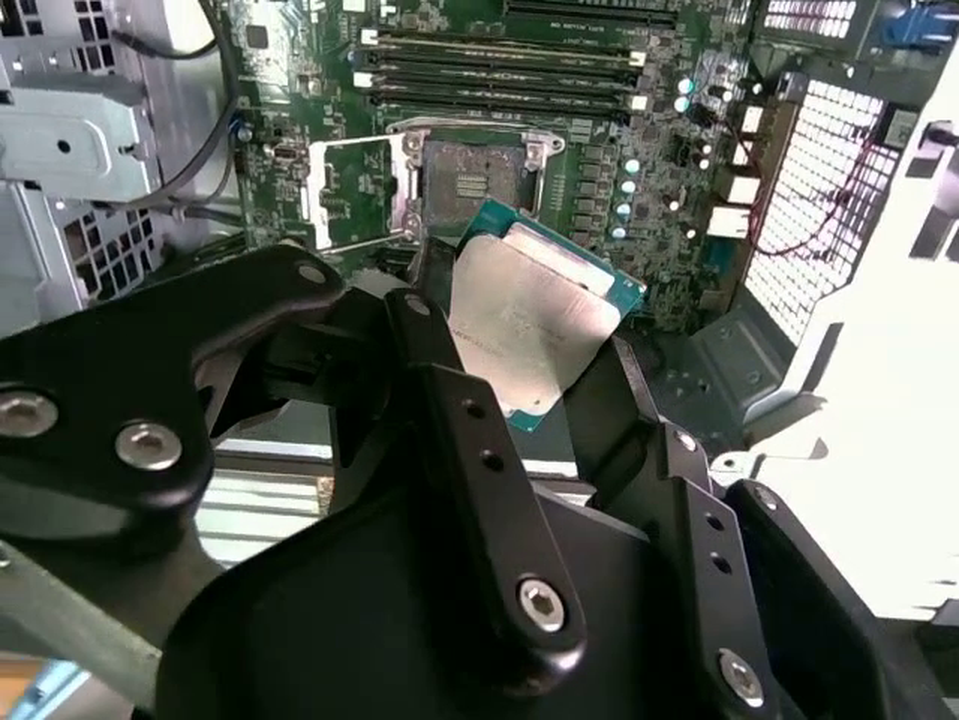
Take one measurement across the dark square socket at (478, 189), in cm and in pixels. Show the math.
True size ≈ 6.0 cm
Edge pixels: (421, 189), (522, 189)
Size in the image = 522 - 421 = 101 px
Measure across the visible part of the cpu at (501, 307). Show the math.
True size ≈ 4.3 cm
Edge pixels: (452, 276), (590, 362)
Size in the image = √((590 - 452)² + (362 - 276)²) = 163 px
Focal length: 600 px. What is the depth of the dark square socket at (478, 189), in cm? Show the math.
Depth = focal length · true size / size in the image = 600 · 6.0 / 101 = 35.6 cm
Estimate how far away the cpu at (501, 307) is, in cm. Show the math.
Depth = focal length · true size / size in the image = 600 · 4.3 / 163 = 15.8 cm
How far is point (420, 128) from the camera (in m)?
0.339
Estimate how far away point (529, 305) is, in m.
0.147
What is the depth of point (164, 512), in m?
0.061
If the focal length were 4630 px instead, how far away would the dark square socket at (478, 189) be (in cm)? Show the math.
Depth = focal length · true size / size in the image = 4630 · 6.0 / 101 = 275.0 cm
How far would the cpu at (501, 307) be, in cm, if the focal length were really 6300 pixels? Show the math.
Depth = focal length · true size / size in the image = 6300 · 4.3 / 163 = 166.2 cm
